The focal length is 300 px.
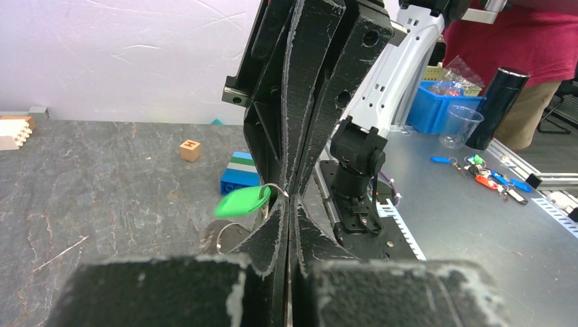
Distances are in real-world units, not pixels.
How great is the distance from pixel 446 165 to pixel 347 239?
0.373 m

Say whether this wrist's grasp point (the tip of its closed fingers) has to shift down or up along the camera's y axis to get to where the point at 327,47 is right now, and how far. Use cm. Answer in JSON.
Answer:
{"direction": "up", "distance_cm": 7.5}

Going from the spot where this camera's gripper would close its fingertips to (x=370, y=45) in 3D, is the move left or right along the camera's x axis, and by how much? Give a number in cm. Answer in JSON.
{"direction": "right", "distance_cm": 4.1}

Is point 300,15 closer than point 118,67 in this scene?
Yes

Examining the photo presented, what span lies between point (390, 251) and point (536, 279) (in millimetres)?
232

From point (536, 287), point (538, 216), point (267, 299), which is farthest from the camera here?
point (538, 216)

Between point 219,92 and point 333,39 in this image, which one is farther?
point 219,92

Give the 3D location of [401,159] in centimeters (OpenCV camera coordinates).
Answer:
(25.6, -1.1, 69.8)

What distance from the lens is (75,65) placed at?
637 mm

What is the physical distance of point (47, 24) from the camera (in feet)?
1.919

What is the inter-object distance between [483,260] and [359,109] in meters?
0.318

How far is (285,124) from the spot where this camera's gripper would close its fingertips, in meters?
0.040

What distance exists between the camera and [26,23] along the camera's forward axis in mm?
578

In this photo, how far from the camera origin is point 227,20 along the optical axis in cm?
63.4

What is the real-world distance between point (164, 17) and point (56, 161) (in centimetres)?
35.2

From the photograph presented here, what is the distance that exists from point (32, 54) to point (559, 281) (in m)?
1.060

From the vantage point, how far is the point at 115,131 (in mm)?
642

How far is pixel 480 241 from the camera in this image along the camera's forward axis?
509 millimetres

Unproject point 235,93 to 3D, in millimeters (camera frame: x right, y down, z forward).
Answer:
(-38, -47, 195)

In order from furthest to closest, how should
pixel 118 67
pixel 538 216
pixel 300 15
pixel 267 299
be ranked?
pixel 118 67 → pixel 538 216 → pixel 300 15 → pixel 267 299

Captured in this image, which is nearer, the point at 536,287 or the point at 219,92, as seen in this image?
the point at 536,287

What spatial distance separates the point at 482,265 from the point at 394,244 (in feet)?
0.464

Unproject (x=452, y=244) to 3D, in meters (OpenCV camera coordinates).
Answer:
(0.269, 0.136, 0.495)

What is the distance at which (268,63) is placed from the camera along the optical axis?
16.9cm

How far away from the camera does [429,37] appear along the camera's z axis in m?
0.427

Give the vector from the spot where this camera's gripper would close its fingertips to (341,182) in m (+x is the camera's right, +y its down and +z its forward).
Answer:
(0.089, 0.013, 0.383)

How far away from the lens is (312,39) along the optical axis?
13.9cm
